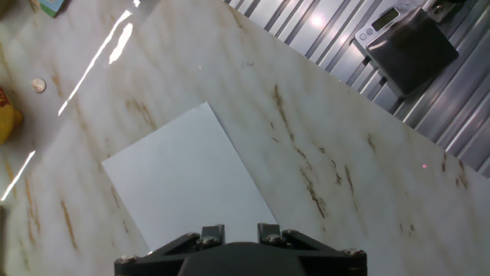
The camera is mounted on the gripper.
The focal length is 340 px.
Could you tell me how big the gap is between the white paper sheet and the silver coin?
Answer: 16.1 centimeters
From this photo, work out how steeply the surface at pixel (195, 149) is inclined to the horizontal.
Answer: 1°
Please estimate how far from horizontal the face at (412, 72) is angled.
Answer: 3°
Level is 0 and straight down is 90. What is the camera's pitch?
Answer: 84°
